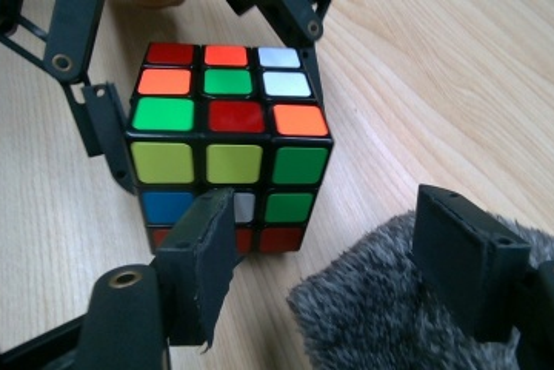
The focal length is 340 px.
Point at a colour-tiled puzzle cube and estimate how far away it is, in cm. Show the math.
Position in the image: (228, 128)
Edge pixels: (129, 146), (329, 150)
Span in the image = sqrt((329 - 129)**2 + (150 - 146)**2) = 200 px
Real span ~ 4.9 cm
Depth = focal length * real span / span in the image = 340 * 4.9 / 200 = 8.3 cm
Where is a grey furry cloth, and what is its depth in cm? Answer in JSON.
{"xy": [374, 321], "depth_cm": 12.0}
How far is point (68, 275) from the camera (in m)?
0.13
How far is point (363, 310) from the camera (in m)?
0.12
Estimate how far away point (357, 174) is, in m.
0.17
